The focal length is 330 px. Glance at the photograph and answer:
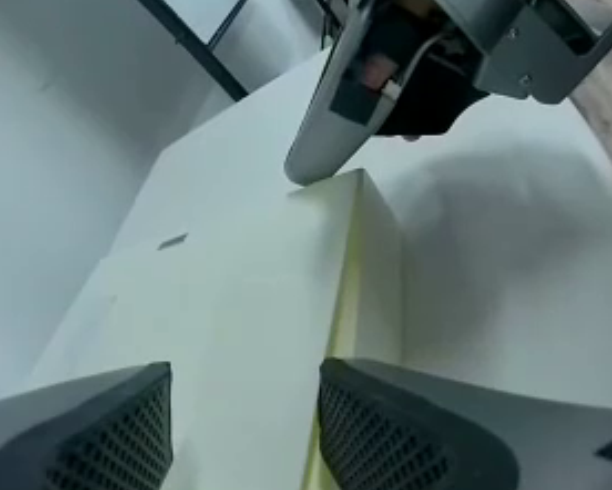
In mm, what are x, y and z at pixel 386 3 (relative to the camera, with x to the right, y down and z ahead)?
(34, -90, 109)

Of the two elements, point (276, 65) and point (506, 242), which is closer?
point (506, 242)

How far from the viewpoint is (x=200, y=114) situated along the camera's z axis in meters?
0.98

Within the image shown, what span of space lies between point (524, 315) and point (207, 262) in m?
0.16

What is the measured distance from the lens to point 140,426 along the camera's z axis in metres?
0.07

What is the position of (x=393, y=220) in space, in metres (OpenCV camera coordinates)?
(0.055, -0.015, 0.212)

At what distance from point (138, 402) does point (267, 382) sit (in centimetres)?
5.4

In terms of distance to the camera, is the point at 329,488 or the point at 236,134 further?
the point at 236,134

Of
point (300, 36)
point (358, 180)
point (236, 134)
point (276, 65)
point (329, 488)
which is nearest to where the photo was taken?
point (329, 488)

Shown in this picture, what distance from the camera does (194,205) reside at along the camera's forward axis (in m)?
0.41

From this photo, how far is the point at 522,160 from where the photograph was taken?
193mm

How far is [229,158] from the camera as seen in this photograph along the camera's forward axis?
0.42m

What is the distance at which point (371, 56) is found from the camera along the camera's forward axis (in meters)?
0.12

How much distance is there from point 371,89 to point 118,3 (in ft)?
3.49

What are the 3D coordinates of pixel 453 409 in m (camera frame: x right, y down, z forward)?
(0.031, 0.034, 0.067)

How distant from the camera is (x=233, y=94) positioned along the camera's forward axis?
0.67m

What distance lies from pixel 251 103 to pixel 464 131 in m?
0.35

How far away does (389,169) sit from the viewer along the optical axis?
0.25m

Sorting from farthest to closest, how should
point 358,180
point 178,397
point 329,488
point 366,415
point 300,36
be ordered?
point 300,36
point 358,180
point 178,397
point 329,488
point 366,415

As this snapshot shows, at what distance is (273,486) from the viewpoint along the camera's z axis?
0.11 metres

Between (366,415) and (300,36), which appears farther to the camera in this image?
(300,36)

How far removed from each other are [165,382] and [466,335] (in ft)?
0.47

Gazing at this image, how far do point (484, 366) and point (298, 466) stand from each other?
0.10 meters
